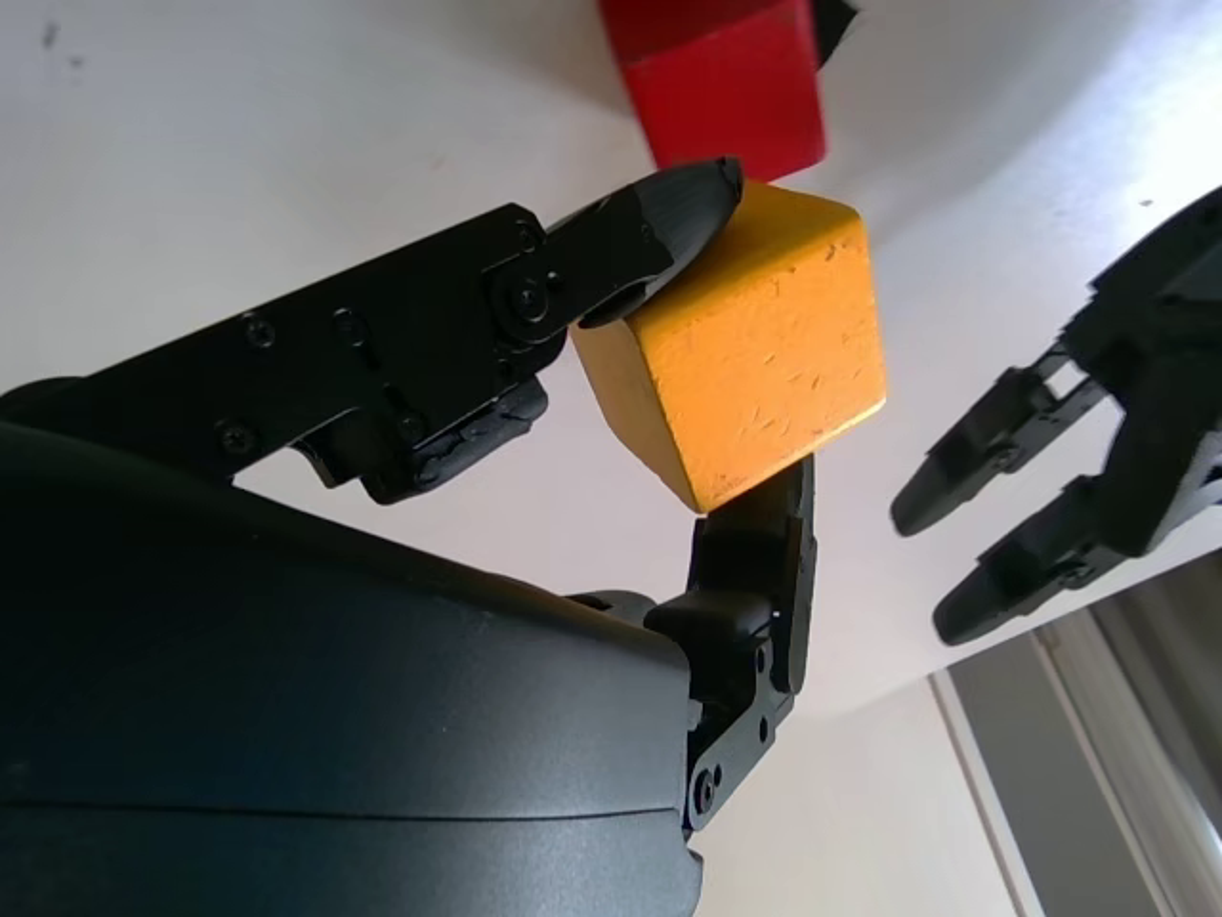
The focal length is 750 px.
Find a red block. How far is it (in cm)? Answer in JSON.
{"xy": [718, 71], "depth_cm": 17.7}
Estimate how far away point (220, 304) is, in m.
0.28
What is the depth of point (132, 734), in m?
0.05
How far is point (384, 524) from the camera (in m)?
0.43
